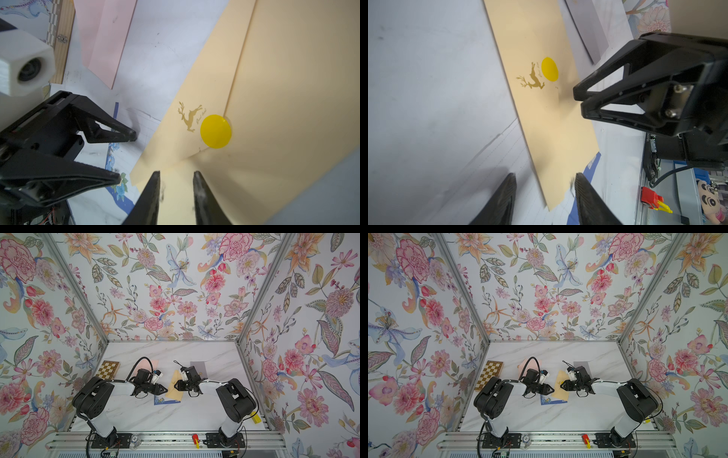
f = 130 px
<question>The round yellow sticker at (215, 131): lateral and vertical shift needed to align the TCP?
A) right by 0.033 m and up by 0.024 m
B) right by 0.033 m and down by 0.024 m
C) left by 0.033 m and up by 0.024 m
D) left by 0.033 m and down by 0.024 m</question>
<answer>A) right by 0.033 m and up by 0.024 m</answer>
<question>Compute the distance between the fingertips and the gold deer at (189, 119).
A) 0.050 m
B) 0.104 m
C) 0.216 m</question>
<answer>A) 0.050 m</answer>
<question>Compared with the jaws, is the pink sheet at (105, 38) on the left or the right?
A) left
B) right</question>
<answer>A) left</answer>
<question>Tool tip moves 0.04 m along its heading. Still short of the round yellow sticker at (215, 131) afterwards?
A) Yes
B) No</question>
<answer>B) No</answer>
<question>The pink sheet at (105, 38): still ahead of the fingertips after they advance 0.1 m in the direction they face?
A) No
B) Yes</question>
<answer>B) Yes</answer>
